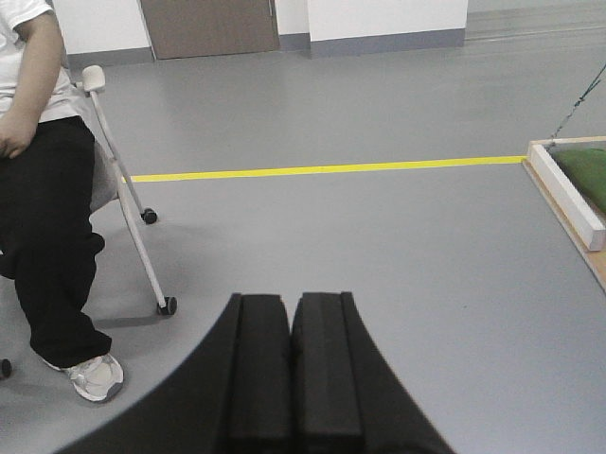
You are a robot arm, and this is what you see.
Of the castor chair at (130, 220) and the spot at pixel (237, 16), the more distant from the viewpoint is the spot at pixel (237, 16).
